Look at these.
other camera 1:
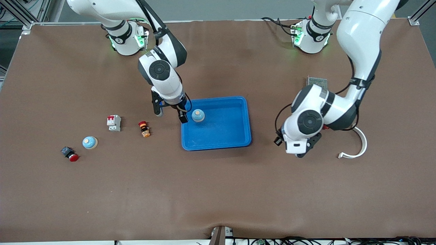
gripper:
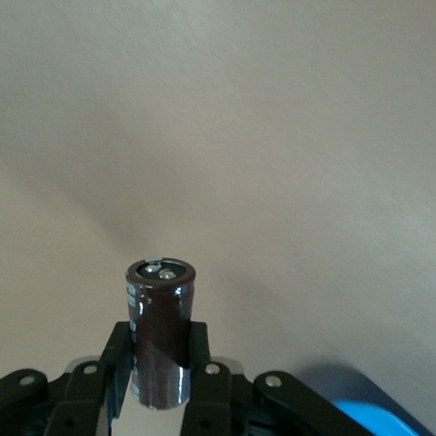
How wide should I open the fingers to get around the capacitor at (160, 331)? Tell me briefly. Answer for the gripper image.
Close to 2.4 cm.

